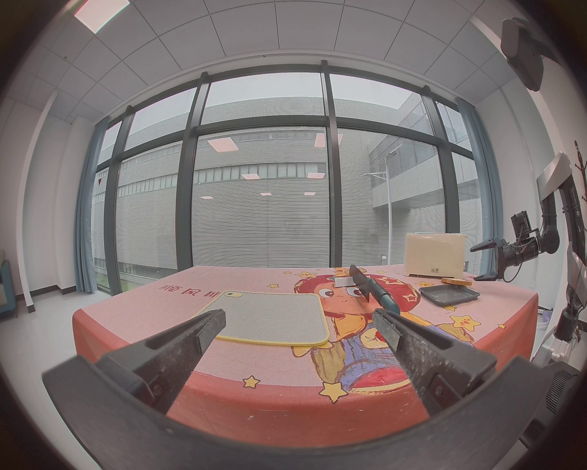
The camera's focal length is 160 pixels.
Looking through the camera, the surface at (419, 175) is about 1353mm away.
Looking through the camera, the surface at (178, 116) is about 1402mm away.
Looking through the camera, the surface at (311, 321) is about 302mm away.
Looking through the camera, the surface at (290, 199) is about 1455mm away.
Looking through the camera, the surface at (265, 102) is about 1418mm away.
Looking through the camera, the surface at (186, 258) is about 1410mm away.
